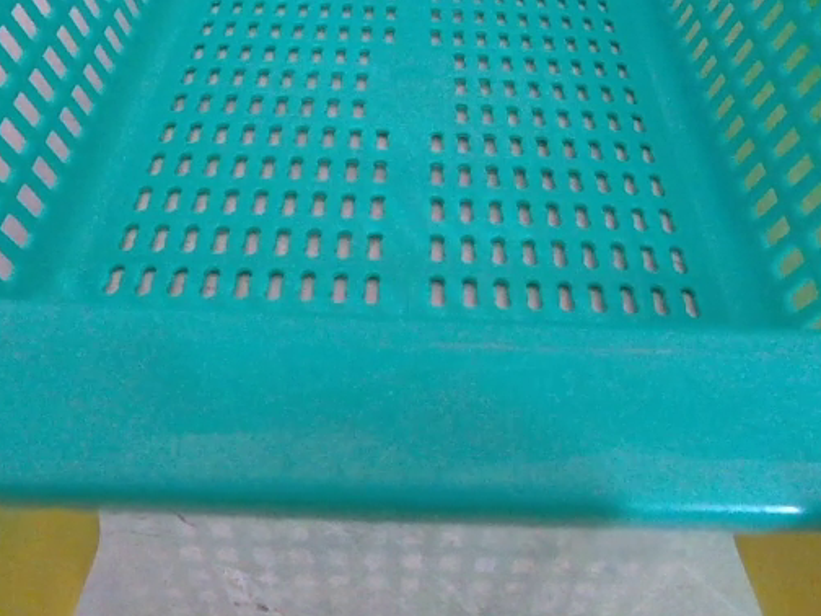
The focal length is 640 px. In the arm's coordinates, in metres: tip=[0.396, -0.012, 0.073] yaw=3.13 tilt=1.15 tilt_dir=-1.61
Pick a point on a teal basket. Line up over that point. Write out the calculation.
Teal basket: pixel (419, 409)
Spot straight below the gripper: (414, 505)
Error right in the picture: about -0.001 m
Error up in the picture: about -0.002 m
Picture right, in the arm's axes = (cos(yaw), sin(yaw)) = (cos(3.13), sin(3.13)) = (-1.000, 0.012)
Picture up, in the arm's axes = (-sin(yaw), cos(yaw)) = (-0.012, -1.000)
Move = error right * picture right + error up * picture up = -0.001 * (-1.000, 0.012) + (-0.002) * (-0.012, -1.000) = (0.001, 0.002) m
Target = tip + move = (0.396, -0.012) + (0.001, 0.002) = (0.397, -0.010) m
Distance to move = sqrt(0.001^2 + 0.002^2) = 0.002 m
Lined up before the move (within 0.02 m)? 0.002 < 0.02, so yes
